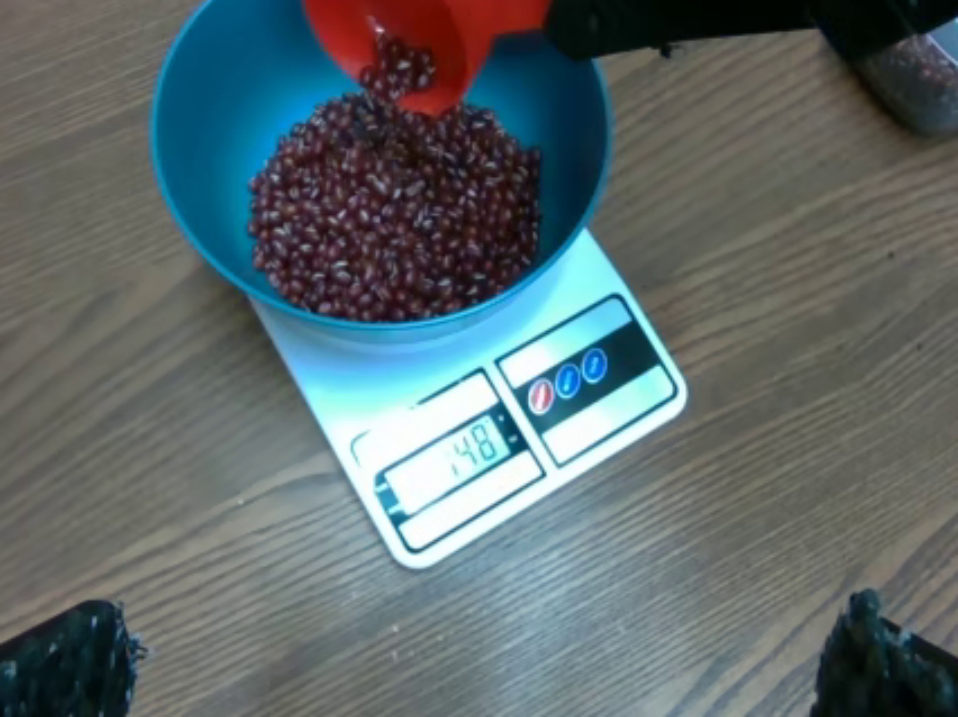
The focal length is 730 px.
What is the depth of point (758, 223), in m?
0.379
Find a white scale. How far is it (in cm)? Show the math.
Pixel: (473, 416)
Opposite edges: (332, 442), (623, 282)
Size in pixels = √((623 − 332)² + (442 − 282)²) = 332 px
True size ≈ 15.1 cm
Distance = focal length × true size / size in pixels = 730 × 15.1 / 332 = 33.2 cm
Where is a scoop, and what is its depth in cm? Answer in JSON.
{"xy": [448, 14], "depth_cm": 23.0}
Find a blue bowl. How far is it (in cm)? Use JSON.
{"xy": [248, 73], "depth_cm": 30.4}
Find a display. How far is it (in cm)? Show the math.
Pixel: (448, 464)
Opposite edges: (396, 494), (501, 432)
Size in pixels = √((501 − 396)² + (494 − 432)²) = 122 px
True size ≈ 5.2 cm
Distance = focal length × true size / size in pixels = 730 × 5.2 / 122 = 31.1 cm
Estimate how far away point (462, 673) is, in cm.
30.9
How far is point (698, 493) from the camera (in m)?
0.337
